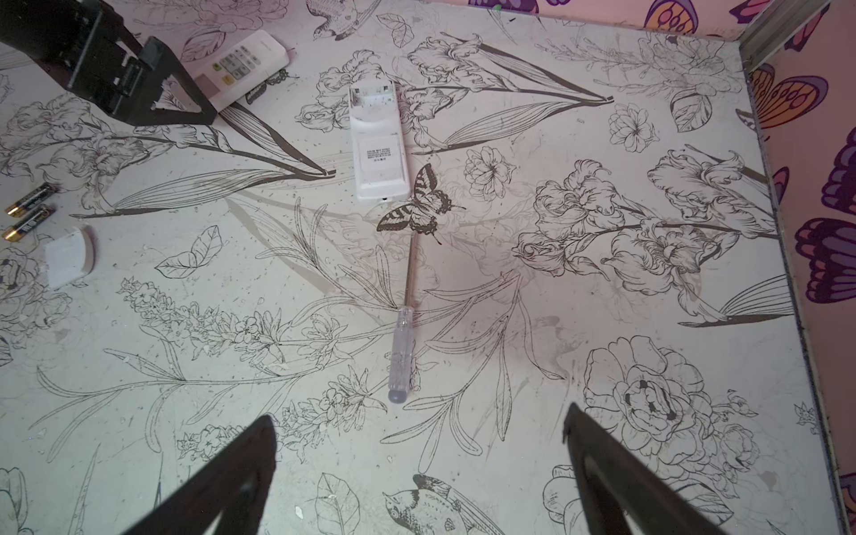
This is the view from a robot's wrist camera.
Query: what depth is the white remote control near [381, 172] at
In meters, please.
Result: 0.307
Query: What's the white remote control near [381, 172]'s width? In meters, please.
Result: 0.054
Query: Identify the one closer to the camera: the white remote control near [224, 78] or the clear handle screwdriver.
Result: clear handle screwdriver
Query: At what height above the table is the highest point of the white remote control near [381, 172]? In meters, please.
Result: 0.019
